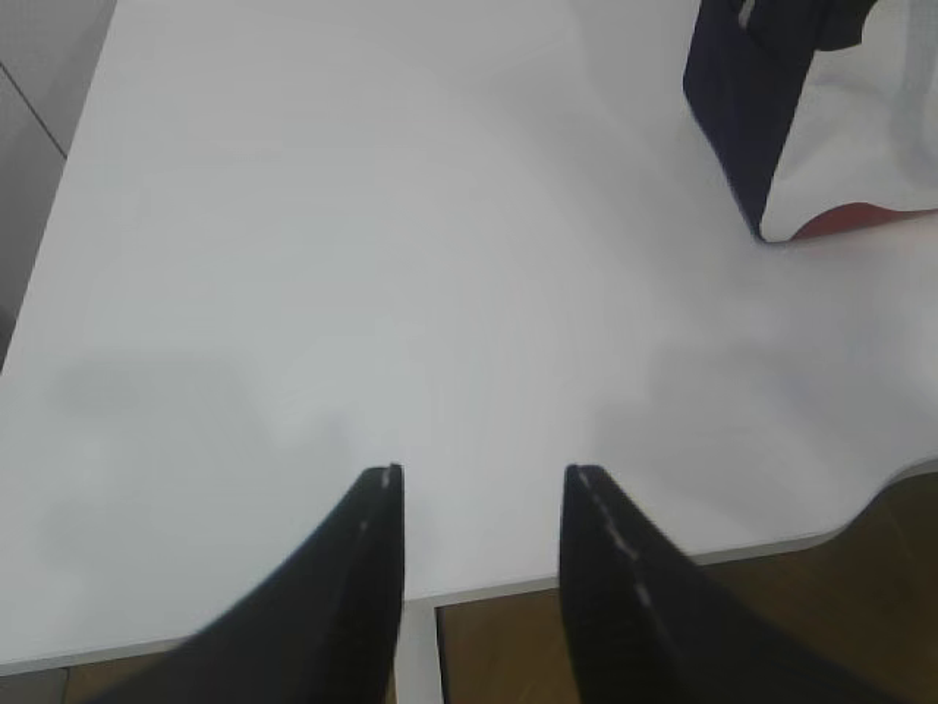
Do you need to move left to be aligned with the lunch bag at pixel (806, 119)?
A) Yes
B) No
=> B
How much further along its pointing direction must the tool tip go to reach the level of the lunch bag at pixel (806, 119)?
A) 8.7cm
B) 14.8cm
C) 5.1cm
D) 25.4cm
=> D
